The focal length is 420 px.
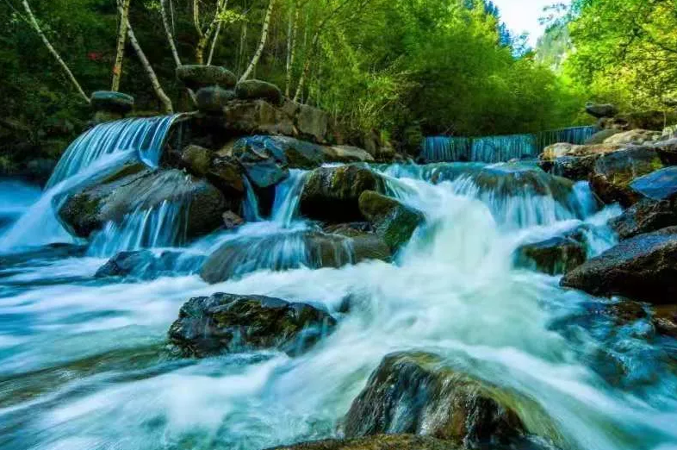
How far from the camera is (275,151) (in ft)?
28.8

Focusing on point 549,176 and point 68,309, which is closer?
point 68,309

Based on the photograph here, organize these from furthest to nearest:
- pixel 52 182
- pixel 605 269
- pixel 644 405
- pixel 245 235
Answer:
pixel 52 182 > pixel 245 235 > pixel 605 269 > pixel 644 405

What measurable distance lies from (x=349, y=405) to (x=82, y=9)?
1458 centimetres

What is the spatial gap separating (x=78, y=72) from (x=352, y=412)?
14070mm

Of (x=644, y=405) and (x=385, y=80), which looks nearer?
(x=644, y=405)

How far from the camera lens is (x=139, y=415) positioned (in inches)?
92.5

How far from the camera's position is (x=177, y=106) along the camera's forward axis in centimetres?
1587

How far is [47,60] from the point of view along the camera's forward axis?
12.0m

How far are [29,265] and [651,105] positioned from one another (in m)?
18.5

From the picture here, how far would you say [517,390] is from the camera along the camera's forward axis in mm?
2393

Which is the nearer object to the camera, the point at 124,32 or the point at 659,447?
the point at 659,447

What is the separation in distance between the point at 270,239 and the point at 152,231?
2.21 meters

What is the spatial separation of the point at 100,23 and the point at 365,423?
15.0 meters

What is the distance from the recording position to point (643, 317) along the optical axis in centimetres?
378

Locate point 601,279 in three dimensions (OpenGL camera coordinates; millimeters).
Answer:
(2683, -550, -4291)

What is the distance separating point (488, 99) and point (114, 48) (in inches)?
603

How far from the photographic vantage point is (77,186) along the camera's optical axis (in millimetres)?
7835

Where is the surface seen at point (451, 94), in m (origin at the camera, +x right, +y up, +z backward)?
(5.01, 5.79, -18.27)

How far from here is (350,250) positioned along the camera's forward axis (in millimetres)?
5441

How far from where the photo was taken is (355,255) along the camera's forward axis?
17.7 feet

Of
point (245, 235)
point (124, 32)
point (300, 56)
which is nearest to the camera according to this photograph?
point (245, 235)

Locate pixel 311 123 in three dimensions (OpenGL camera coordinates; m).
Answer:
(-0.76, 2.84, -11.60)
